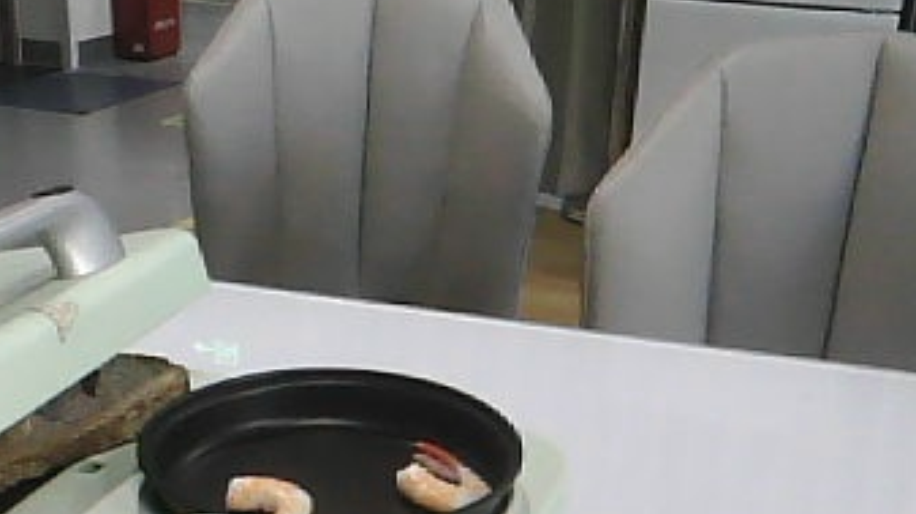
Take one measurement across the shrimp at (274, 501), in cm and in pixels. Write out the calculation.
Physical span ~ 3.5 cm
Endpoints: (226, 501), (311, 501)
Span in the image = 311 - 226 = 85 px
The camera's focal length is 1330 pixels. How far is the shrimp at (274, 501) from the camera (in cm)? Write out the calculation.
Depth = focal length * physical span / span in the image = 1330 * 3.5 / 85 = 54.8 cm
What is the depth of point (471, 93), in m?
1.779
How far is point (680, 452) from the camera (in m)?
0.768
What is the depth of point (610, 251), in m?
1.299
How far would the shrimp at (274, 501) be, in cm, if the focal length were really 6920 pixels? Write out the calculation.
Depth = focal length * physical span / span in the image = 6920 * 3.5 / 85 = 284.9 cm
